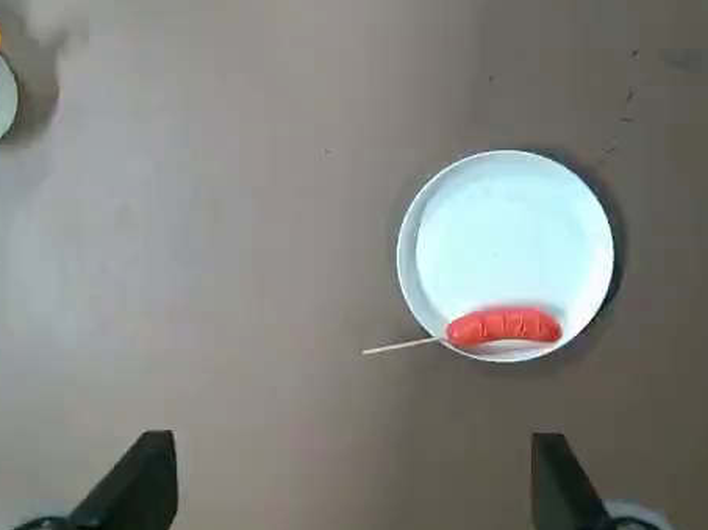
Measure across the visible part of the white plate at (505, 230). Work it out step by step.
Physical span ~ 18.3 cm
Edge pixels: (397, 256), (613, 256)
Apparent span = 613 - 397 = 216 px
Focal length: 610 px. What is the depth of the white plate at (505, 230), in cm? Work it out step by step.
Depth = focal length * physical span / apparent span = 610 * 18.3 / 216 = 51.7 cm
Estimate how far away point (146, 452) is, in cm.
12.5
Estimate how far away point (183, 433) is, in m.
0.58
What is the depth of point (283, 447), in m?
0.58
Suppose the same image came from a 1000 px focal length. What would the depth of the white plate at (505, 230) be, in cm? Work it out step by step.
Depth = focal length * physical span / apparent span = 1000 * 18.3 / 216 = 84.7 cm
